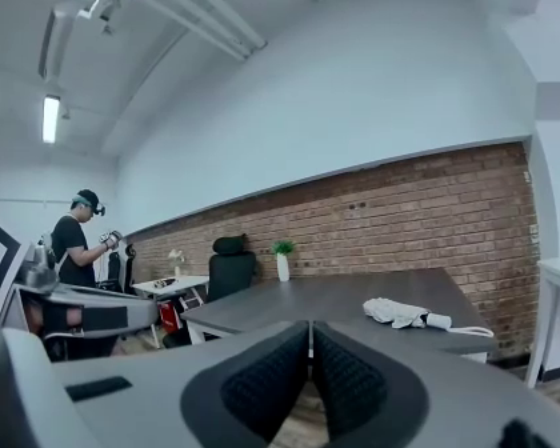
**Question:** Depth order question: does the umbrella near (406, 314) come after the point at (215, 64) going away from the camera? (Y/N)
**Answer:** N.

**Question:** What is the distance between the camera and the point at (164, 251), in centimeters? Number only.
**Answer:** 262.4

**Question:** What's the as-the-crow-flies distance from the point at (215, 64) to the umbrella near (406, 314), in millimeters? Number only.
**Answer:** 2733

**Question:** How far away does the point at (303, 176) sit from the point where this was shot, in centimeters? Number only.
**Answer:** 130.0

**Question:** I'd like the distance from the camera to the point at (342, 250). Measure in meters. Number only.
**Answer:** 1.294

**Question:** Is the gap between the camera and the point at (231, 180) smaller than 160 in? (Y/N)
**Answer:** Y.

